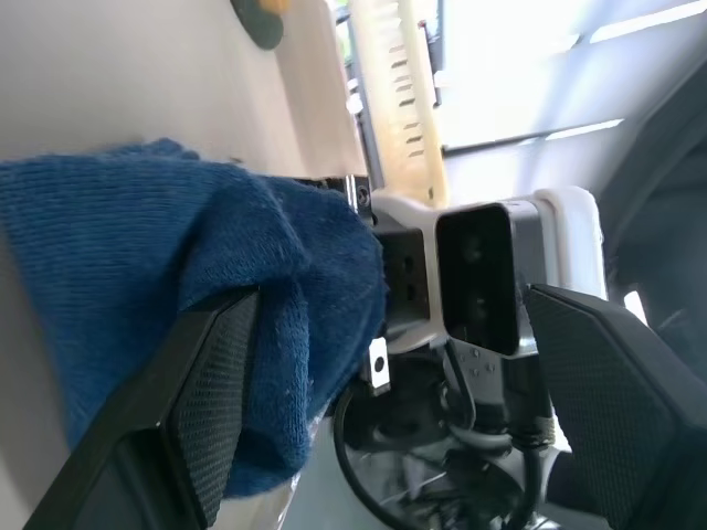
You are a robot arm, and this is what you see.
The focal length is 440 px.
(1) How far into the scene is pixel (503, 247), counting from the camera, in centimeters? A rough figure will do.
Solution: 12 cm
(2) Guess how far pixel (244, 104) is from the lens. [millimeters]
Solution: 251 mm
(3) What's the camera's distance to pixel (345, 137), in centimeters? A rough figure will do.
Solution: 41 cm
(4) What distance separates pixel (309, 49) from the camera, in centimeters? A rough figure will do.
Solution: 37 cm
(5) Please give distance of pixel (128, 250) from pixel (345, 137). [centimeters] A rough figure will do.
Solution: 34 cm
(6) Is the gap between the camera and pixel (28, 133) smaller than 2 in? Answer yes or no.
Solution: no
